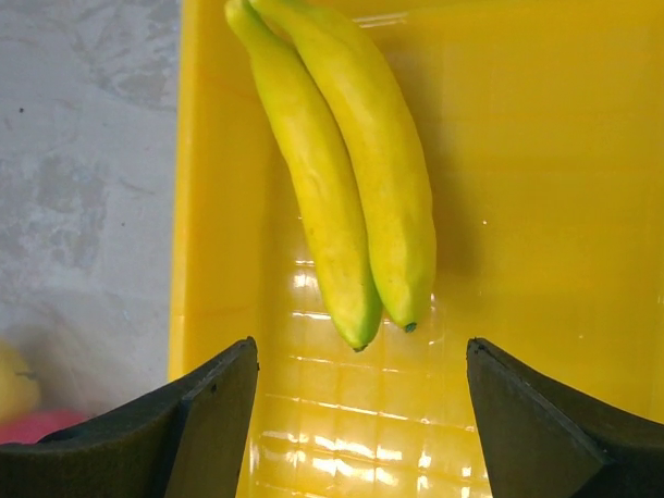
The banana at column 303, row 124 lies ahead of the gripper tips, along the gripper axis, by 14 cm.
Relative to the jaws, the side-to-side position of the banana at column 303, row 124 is 3 cm to the left.
